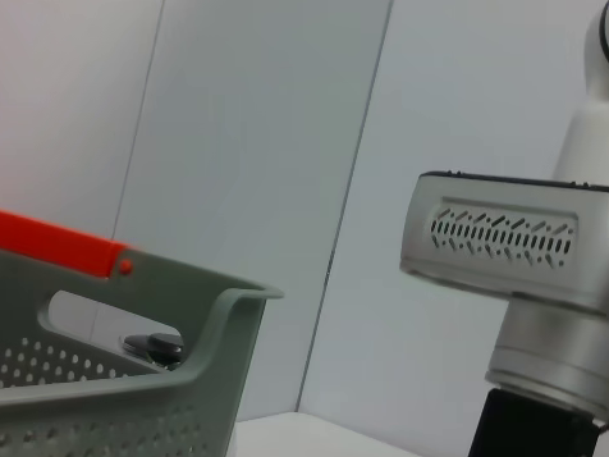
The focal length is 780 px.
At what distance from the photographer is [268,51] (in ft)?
2.501

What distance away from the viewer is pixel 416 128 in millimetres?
935

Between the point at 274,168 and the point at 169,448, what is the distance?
20.22 inches

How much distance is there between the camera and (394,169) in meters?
0.942

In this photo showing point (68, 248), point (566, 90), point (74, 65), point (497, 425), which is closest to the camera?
point (497, 425)

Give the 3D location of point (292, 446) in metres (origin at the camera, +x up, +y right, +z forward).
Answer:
(-0.229, -0.013, 0.817)

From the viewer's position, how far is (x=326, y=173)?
912mm

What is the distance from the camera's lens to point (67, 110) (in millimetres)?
566

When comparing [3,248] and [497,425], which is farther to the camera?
[3,248]

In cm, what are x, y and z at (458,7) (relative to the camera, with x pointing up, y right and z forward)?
(25.7, 17.8, 92.5)

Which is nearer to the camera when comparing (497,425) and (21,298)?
(497,425)

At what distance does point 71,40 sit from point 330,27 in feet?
1.190

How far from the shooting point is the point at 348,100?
3.011 ft

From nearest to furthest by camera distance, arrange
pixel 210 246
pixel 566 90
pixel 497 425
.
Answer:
pixel 497 425, pixel 210 246, pixel 566 90

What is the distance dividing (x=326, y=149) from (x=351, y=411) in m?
0.318

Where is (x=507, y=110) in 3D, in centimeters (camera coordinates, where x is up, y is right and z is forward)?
(13.2, 22.7, 89.4)

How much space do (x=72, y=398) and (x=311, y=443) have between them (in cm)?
62.2

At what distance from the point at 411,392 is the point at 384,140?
0.990 feet

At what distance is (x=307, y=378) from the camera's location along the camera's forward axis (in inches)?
38.14

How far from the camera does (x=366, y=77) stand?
3.097 feet

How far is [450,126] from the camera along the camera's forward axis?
3.013 ft

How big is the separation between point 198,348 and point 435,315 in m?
0.618
